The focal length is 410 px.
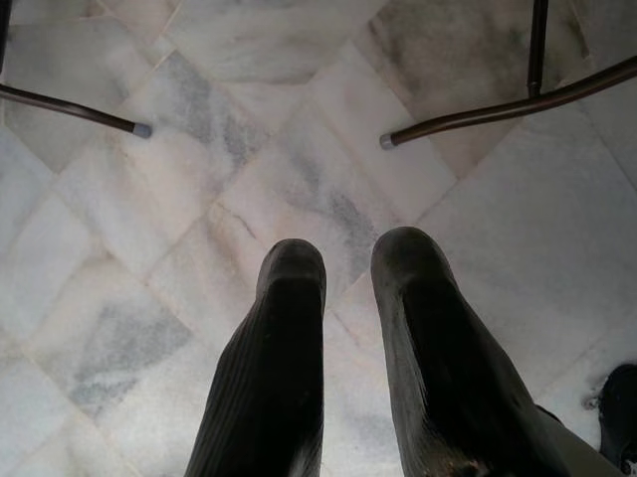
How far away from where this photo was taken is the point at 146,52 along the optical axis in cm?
81.3

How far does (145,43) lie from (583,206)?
840 mm

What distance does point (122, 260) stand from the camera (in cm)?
78.5

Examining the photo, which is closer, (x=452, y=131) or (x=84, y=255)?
(x=452, y=131)

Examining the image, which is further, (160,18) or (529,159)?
(160,18)

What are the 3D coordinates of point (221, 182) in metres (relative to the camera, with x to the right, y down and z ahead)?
(-0.180, -0.103, 0.763)

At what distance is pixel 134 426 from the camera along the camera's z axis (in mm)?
764

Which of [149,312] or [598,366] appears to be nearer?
[598,366]

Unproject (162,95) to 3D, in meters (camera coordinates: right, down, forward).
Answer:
(-0.301, -0.274, 0.799)

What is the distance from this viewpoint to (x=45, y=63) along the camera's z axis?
855 millimetres

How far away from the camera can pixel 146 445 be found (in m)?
0.76

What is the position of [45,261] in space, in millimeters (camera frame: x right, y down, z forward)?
(-534, 44, 815)

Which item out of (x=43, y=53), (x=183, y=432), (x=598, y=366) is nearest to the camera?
(x=598, y=366)

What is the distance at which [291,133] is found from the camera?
749 millimetres

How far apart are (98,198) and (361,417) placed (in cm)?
63.2

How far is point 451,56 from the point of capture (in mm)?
710

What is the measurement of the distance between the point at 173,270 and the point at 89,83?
41.9 cm

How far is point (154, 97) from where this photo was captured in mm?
802

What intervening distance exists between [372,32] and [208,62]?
1.012 ft

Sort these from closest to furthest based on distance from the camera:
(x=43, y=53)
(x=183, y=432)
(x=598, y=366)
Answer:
(x=598, y=366) < (x=183, y=432) < (x=43, y=53)

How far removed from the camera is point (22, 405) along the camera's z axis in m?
0.80

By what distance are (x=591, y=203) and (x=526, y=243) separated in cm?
11.9

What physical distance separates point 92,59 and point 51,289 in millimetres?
463
